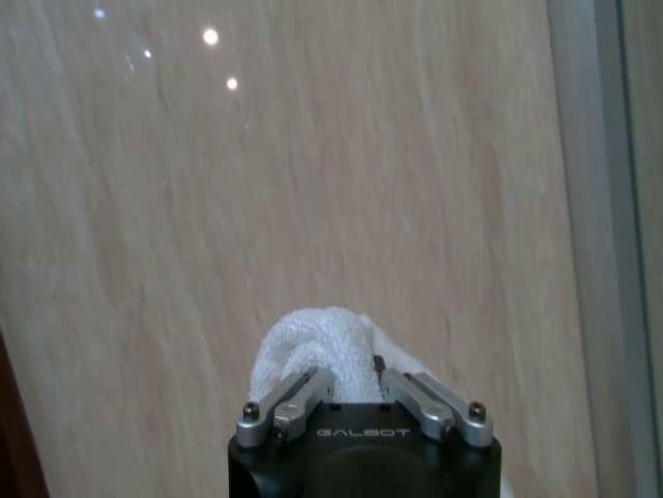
Depth estimate for point x=142, y=136, please.
[a] 0.127 metres [b] 0.179 metres [c] 0.356 metres [d] 0.252 metres
d

I want to know how far point x=566, y=173 is from the camera.
[a] 3.129 metres [b] 1.440 metres [c] 0.305 metres [d] 0.663 metres
c

Guess how far point x=559, y=400 is from the lens.
[a] 0.121 metres [b] 0.508 metres [c] 0.195 metres [d] 0.315 metres
d

